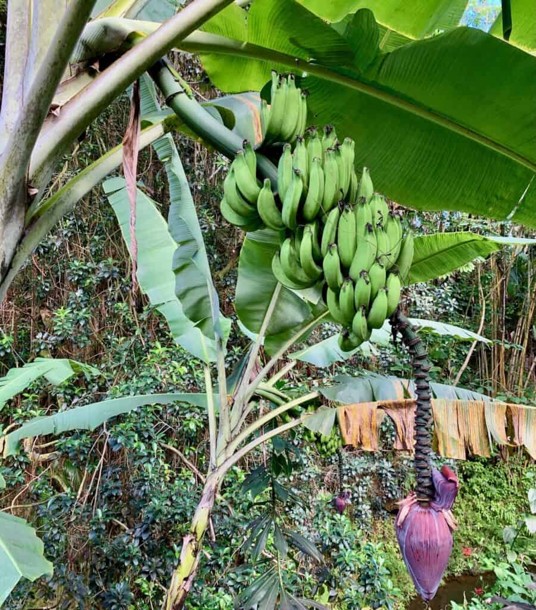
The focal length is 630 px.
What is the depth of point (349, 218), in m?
2.040
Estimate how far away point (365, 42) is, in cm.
246.0
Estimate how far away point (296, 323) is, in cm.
382.6
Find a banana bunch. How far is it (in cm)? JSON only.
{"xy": [324, 439], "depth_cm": 382.6}
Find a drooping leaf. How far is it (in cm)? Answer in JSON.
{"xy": [158, 265], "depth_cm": 392.7}
